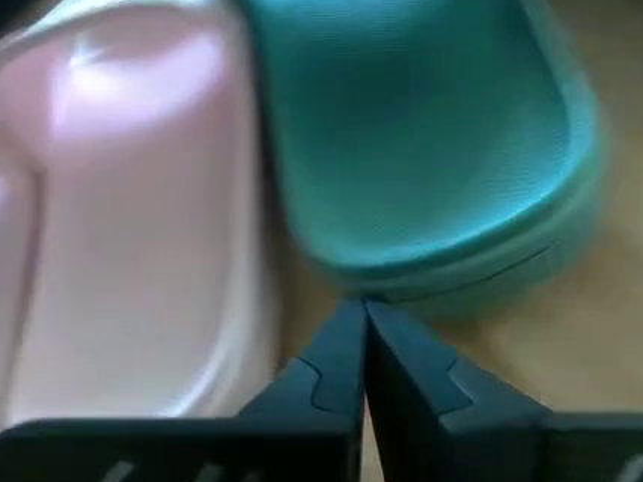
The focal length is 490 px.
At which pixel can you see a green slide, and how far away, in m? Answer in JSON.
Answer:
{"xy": [432, 140], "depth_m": 0.130}

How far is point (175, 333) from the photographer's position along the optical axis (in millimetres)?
135

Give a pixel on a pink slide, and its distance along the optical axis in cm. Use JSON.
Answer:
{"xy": [88, 216], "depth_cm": 16.8}

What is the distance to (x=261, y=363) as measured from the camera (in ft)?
0.431

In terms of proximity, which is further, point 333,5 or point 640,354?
point 333,5

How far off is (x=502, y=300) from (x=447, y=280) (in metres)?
0.023

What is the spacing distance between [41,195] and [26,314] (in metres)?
0.051

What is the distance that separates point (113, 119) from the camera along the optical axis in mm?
184

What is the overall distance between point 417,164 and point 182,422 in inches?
4.05

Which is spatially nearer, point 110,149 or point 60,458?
point 60,458

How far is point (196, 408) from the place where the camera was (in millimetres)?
116

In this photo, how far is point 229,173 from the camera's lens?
154 mm

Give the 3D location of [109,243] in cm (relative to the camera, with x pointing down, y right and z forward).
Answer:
(0.1, -6.9, 15.9)

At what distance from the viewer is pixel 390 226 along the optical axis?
12.0 centimetres

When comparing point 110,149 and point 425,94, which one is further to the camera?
point 110,149

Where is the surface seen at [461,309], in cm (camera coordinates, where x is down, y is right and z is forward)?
(1.7, 3.6, 12.5)

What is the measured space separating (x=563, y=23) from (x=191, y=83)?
0.133 meters

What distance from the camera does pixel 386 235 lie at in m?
0.119

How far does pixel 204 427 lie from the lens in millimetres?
36
